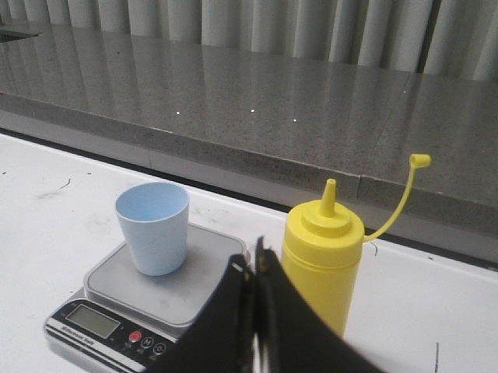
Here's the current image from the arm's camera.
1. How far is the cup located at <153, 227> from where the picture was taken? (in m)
0.377 metres.
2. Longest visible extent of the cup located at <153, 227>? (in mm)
Around 103 millimetres long.
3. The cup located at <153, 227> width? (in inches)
It's about 2.6 inches across.
